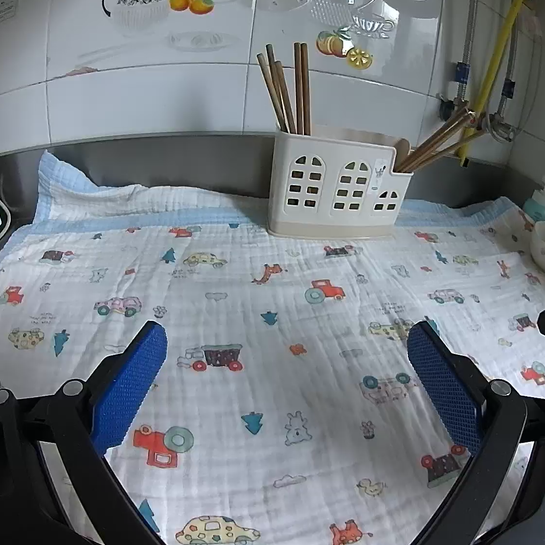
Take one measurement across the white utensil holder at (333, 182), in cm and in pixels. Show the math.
True size: about 15.5 cm
Edges: (335, 237), (346, 129)
Size in the image = sqrt((346 - 335)^2 + (237 - 129)^2) = 109 px
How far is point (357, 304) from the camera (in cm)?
31.2
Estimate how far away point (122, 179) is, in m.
0.41
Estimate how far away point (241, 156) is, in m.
0.45
